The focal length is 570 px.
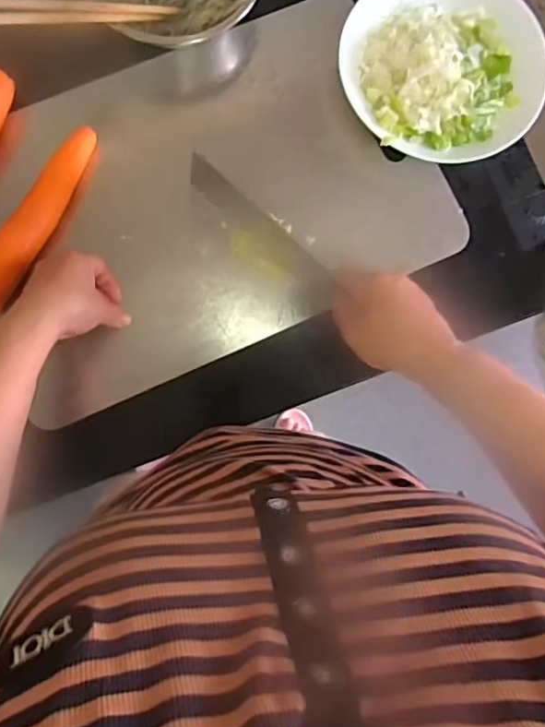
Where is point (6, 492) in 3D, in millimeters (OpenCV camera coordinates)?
(-162, 75, 339)

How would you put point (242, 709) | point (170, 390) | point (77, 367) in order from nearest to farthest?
point (242, 709) → point (77, 367) → point (170, 390)

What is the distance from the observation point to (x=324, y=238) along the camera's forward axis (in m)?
0.533

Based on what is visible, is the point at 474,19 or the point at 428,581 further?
the point at 474,19

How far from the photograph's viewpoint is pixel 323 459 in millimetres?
399

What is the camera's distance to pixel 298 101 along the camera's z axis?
535mm

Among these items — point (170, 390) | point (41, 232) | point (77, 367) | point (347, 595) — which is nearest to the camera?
point (347, 595)

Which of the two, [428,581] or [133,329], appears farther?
[133,329]

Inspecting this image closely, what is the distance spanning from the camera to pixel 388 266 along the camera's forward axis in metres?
0.535

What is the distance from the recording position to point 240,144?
1.752 ft

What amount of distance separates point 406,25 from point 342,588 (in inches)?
20.16

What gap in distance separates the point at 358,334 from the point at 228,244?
6.63 inches

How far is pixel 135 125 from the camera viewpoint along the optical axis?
1.700ft

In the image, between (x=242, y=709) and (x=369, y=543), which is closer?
(x=242, y=709)

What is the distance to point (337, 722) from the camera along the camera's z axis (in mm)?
194

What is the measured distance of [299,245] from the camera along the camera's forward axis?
531mm

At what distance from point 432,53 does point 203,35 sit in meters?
0.212

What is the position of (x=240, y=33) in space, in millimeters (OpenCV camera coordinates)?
(-36, -358, 573)

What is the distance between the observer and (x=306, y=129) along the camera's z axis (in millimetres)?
534

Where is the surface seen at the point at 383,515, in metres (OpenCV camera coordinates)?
(0.052, 0.071, 0.291)

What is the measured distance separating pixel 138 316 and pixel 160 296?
0.028 meters

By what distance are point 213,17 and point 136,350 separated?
0.320 m

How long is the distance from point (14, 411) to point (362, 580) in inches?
9.25
